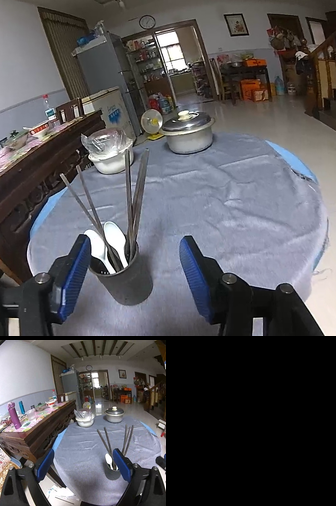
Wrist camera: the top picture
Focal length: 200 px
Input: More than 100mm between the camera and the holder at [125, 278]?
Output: yes
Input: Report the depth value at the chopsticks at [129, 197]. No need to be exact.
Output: 275mm
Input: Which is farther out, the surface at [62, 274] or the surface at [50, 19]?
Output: the surface at [50, 19]
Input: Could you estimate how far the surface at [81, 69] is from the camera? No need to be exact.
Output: 2808mm
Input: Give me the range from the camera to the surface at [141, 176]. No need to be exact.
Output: 270mm
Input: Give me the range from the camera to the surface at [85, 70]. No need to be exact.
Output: 2819mm
